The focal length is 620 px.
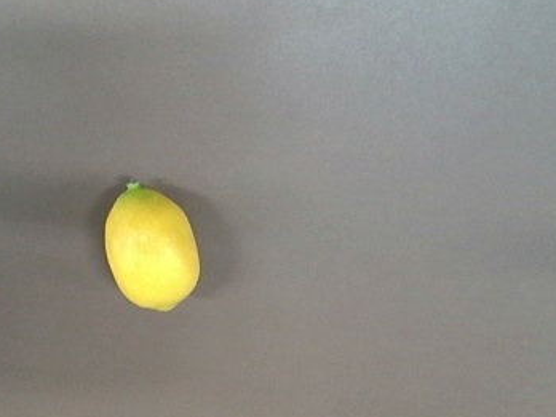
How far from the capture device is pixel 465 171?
461 mm

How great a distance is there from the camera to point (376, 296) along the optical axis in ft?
1.597

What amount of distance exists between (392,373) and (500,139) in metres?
0.201

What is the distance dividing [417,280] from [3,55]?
0.342 m

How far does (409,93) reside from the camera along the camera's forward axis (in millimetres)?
440

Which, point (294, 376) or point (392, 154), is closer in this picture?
point (392, 154)

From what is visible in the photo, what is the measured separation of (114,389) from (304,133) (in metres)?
0.260

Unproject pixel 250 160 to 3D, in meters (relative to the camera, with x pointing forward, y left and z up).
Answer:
(0.446, 0.021, 0.034)

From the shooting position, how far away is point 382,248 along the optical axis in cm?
47.5

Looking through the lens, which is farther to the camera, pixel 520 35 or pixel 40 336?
pixel 40 336

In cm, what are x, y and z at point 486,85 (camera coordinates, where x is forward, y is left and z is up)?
(44.3, -14.1, 8.3)

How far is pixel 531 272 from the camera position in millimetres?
490

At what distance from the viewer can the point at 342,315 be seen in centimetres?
49.0

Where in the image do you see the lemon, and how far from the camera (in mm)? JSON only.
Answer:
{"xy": [152, 250], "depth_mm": 405}

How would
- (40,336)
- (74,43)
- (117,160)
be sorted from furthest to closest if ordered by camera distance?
(40,336)
(117,160)
(74,43)

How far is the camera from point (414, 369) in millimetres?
510

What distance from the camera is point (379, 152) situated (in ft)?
1.482

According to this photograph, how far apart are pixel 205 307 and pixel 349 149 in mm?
163
